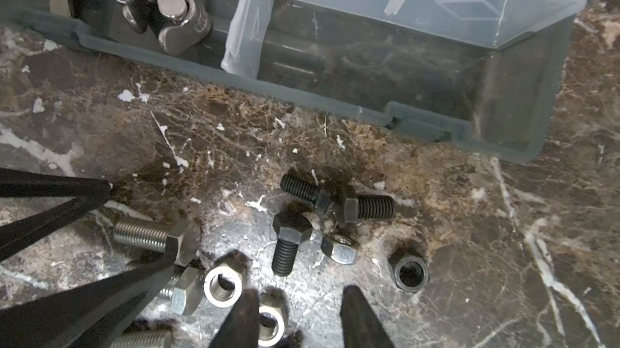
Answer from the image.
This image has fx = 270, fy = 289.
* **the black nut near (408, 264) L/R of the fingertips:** Right.
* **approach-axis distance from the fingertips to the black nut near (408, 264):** 57 mm.
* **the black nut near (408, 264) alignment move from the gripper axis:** 66 mm to the right, then 45 mm down.
